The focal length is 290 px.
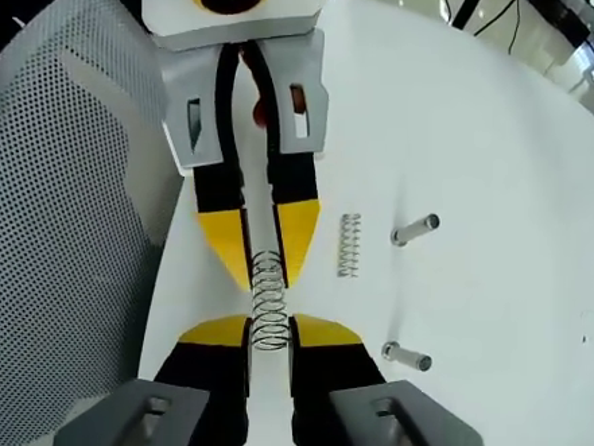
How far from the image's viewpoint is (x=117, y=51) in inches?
5.98

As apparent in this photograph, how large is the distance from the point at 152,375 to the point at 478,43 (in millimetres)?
623

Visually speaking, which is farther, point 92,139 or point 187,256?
point 187,256

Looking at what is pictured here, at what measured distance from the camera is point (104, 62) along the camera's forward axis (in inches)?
5.73

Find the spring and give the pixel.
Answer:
[270,299]

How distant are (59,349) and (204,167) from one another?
0.179 metres

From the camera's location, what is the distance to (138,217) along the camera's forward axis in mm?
215

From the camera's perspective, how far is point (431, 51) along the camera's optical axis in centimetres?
31.5

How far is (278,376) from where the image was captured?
20.1 centimetres

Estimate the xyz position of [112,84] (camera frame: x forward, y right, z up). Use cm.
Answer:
(16.0, -13.4, 10.1)

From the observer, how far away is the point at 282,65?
11.9cm

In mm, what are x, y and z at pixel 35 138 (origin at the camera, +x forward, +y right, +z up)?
(117, -163, 50)

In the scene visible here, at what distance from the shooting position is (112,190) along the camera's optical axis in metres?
0.186

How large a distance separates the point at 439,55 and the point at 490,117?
0.366 feet

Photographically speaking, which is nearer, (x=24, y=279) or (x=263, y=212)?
(x=24, y=279)

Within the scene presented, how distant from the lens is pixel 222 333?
9.6cm

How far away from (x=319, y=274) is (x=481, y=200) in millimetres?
194

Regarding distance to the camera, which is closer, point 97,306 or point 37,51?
point 37,51
